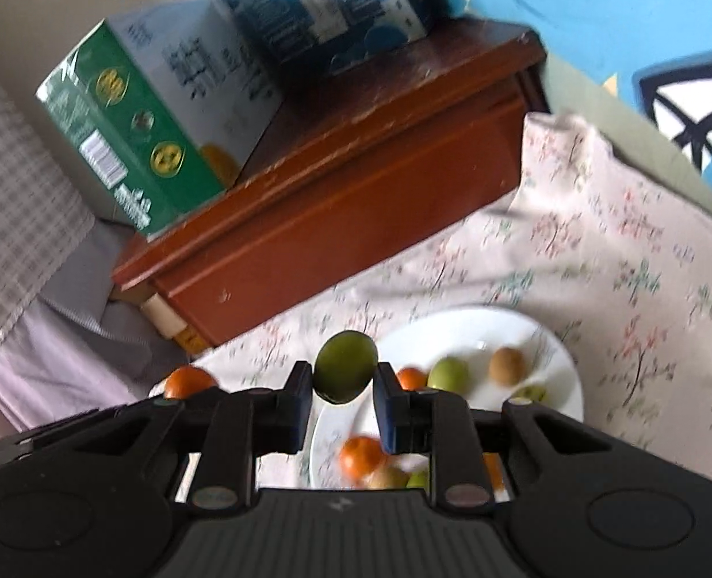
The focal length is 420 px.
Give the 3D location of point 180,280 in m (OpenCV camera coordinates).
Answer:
(-0.193, -0.008, 0.447)

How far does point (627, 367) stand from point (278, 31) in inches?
22.86

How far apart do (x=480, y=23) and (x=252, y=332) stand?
1.454 ft

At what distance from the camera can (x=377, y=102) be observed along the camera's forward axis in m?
0.349

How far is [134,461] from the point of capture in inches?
2.45

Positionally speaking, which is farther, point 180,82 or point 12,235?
point 12,235

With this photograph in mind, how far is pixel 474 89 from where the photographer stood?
334 millimetres

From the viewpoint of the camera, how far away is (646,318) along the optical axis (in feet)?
0.869

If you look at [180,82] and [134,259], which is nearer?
[180,82]

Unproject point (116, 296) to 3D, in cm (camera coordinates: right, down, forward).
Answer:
(-39.6, 1.6, 63.2)

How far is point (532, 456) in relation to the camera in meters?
0.068

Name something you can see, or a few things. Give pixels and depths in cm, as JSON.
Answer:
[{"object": "brown kiwi", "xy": [507, 363], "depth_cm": 28.1}, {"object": "plate", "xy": [467, 330], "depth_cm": 34.0}, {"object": "small green fruit", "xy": [346, 366], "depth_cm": 14.0}]

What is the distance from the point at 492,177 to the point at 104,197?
0.779m

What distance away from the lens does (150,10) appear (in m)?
0.331

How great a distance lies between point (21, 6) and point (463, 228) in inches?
36.12

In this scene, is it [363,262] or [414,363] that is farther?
[363,262]

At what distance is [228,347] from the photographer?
19.91 inches

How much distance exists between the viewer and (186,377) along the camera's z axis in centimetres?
21.5
